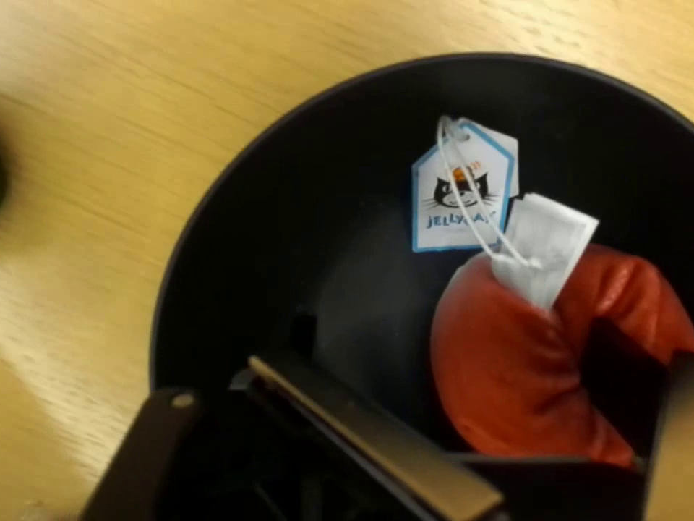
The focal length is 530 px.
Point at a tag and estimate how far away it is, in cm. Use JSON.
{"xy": [442, 232], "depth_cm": 18.3}
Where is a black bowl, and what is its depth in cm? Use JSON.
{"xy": [294, 247], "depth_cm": 18.5}
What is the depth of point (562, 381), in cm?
14.4
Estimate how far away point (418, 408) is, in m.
0.203
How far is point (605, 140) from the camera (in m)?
0.146
